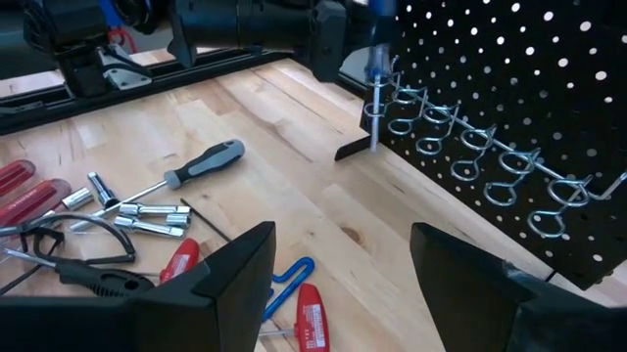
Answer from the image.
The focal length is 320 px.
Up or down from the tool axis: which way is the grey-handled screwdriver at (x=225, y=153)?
Down.

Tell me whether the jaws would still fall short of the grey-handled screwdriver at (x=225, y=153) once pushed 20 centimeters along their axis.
Yes.

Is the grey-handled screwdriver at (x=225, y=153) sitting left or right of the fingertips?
left

